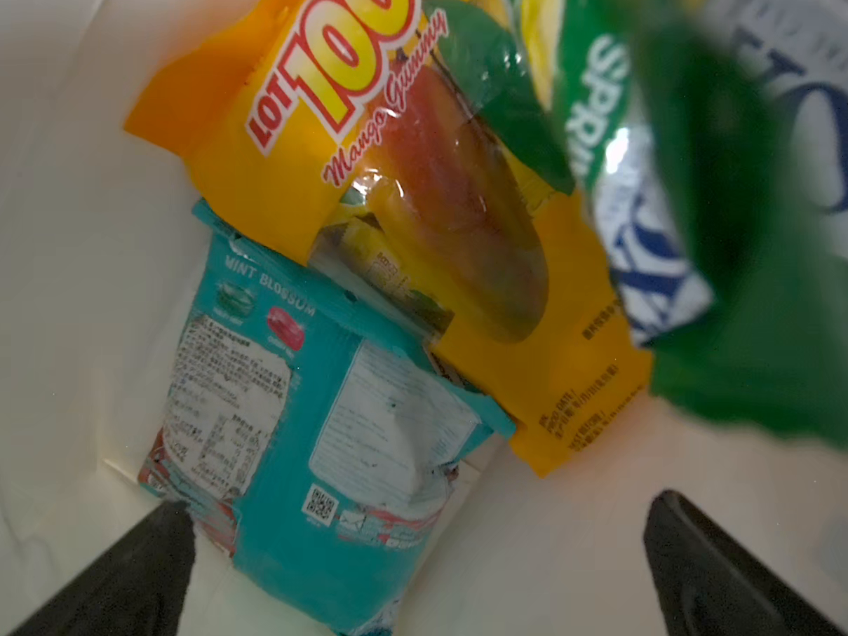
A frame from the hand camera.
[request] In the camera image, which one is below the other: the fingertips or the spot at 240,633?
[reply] The spot at 240,633.
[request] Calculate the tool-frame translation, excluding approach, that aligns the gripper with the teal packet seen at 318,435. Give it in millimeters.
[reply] 39 mm to the left / 46 mm down.
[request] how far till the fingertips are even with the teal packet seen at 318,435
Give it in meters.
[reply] 0.067 m.
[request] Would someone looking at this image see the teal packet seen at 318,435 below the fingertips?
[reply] No.
